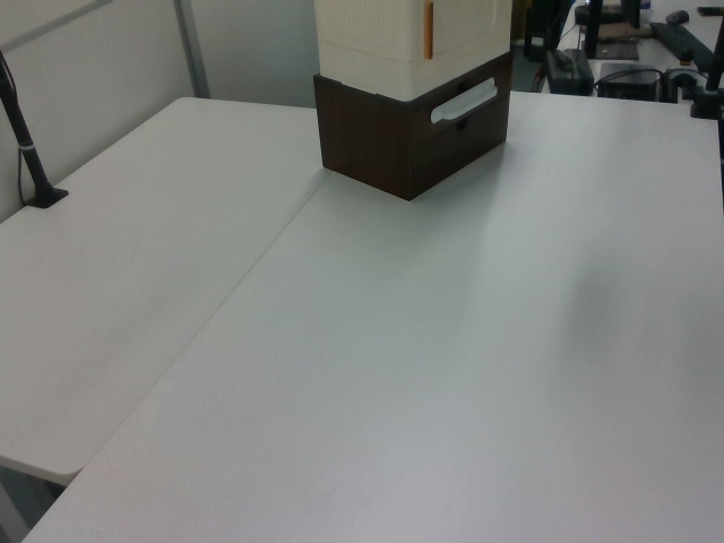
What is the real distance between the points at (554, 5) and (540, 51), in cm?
6.5
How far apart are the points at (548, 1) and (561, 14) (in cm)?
10.7
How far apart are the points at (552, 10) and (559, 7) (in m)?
0.011
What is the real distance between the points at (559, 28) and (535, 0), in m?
0.127
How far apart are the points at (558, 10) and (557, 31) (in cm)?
8.8
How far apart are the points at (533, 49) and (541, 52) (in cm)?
1.2
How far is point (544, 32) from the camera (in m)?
0.962
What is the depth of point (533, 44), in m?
0.994
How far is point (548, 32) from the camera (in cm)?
97.8
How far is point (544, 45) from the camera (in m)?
0.995
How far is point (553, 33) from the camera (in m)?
1.066
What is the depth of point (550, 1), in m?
0.941
